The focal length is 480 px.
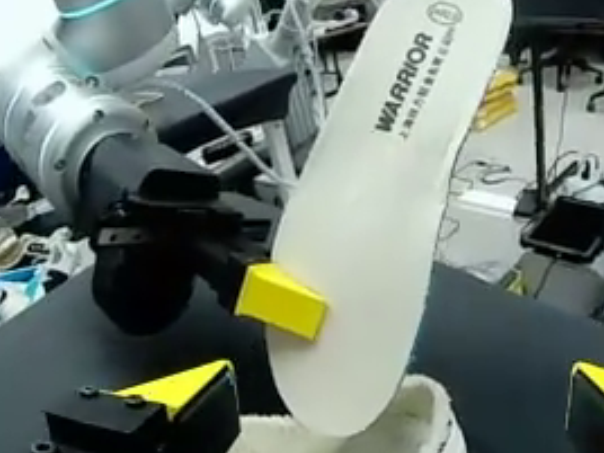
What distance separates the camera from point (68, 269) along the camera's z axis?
1.102 metres

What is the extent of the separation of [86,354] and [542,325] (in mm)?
449

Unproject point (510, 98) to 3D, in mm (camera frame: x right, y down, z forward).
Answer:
(1310, -828, 2756)

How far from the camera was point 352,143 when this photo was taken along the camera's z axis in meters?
0.221

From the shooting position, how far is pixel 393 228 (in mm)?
209

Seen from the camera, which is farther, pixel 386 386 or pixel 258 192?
pixel 258 192

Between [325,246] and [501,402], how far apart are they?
17.8 cm

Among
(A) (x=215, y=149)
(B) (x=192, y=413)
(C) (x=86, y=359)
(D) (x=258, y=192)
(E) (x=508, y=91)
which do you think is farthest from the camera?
(E) (x=508, y=91)

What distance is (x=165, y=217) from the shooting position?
258mm

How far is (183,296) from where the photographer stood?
30.0cm

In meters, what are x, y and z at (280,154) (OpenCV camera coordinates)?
(-0.078, -0.249, 1.650)

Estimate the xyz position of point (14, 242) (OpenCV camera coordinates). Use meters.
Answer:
(-0.776, 0.050, 1.106)

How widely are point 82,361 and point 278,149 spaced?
125.4 cm

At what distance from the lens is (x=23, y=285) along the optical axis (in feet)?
3.381

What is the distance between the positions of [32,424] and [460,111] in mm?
468

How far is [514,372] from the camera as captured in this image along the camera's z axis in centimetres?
30.8

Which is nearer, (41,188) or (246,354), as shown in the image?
(41,188)

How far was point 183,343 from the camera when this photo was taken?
1.464ft

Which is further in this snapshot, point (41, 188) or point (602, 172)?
point (602, 172)

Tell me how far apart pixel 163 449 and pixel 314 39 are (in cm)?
225.0

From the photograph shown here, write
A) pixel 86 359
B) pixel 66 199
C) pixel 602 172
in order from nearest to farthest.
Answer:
pixel 66 199, pixel 86 359, pixel 602 172

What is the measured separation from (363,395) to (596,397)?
0.451ft

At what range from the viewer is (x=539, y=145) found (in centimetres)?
164.4
